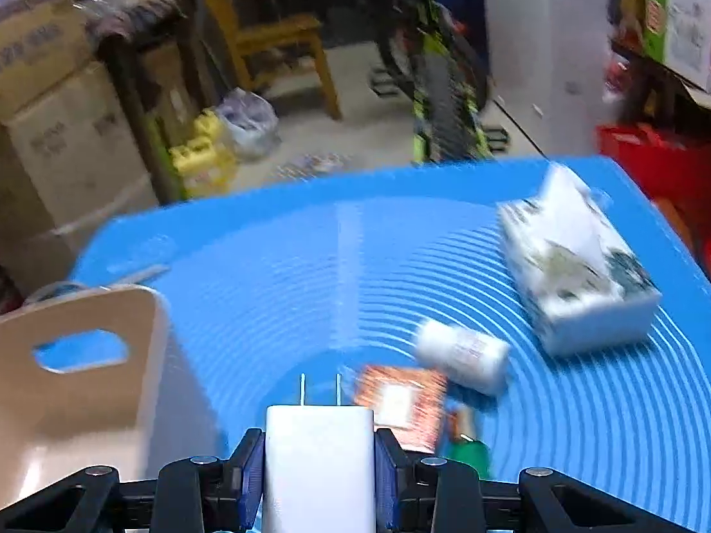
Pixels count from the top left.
Right or left? Which way must the tissue pack @ 581,308 be moved for it to appear horizontally centred in the photo?
[1] right
[2] left
-> 2
Is the white bottle @ 475,360 thinner than 5.9 cm across?
[1] No
[2] Yes
-> 2
Would the white bottle @ 475,360 have to shift to the right or to the left to be centred horizontally in the shot?
[1] left
[2] right
-> 1
